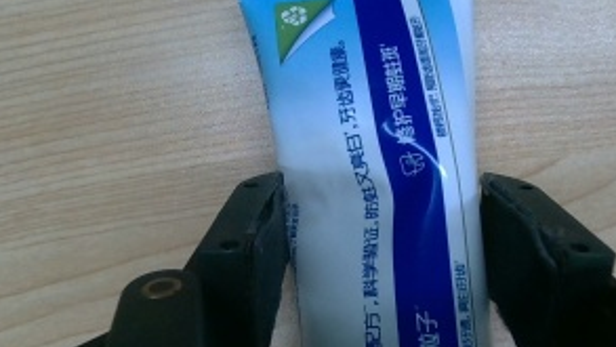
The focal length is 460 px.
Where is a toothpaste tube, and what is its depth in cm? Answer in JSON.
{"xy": [358, 19], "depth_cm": 10.2}
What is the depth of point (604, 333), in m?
0.07
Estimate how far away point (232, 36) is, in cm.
12.3
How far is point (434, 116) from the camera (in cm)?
9.2
